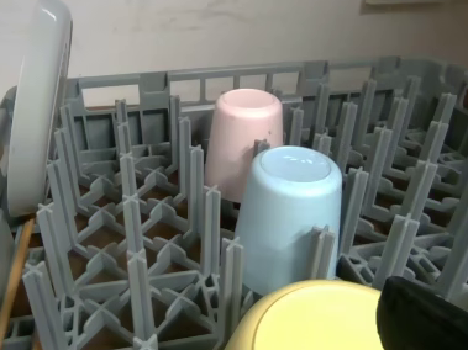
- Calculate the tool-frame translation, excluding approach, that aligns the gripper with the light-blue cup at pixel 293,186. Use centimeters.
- It's 6.3cm right and 4.7cm down.
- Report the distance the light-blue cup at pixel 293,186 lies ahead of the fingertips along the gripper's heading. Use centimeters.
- About 13.4cm, forward only.
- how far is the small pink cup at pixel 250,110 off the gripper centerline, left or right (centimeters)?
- From here, 5.3cm right.
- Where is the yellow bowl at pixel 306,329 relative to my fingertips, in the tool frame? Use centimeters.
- It's 5.3cm right, 7.3cm down and 5.4cm forward.
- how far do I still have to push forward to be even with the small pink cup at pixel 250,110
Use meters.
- It's 0.242m.
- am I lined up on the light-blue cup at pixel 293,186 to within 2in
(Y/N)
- N.
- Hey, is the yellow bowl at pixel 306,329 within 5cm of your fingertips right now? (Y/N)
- N.
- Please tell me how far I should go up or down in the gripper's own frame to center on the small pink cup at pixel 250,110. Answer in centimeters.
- The gripper should go 3.8cm down.
